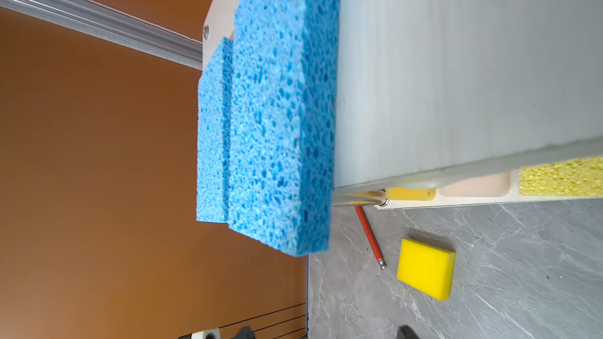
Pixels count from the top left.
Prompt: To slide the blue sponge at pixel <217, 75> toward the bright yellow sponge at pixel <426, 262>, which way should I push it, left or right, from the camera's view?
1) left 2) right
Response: 2) right

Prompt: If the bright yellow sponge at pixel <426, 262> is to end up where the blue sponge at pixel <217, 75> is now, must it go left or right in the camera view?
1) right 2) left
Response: 2) left

